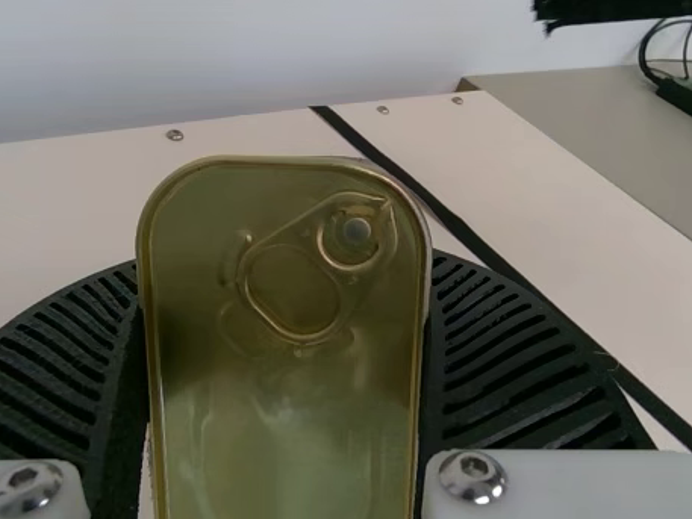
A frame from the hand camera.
<question>Depth of the spot at pixel <665, 79> minus depth of the spot at pixel <173, 292> in m? Just the number.</question>
<answer>1.006</answer>
<question>Measured from the camera, is the can seen at <285, 397> farther than the spot at pixel <456, 115>?</question>
<answer>no</answer>
<question>What distance is the spot at pixel <168, 404> from the camera at in m? Just the number.</question>
<answer>0.114</answer>
<question>Estimate the camera's range to the spot at pixel <152, 226>. Give it in m. Just the number.</question>
<answer>0.107</answer>
<question>What distance separates the spot at pixel <524, 273> from the camera in m? Just the number.</question>
<answer>0.512</answer>
<question>Now find how far the spot at pixel <173, 292> is from the spot at pixel <152, 226>. Give it in m. Just the number.</question>
<answer>0.013</answer>
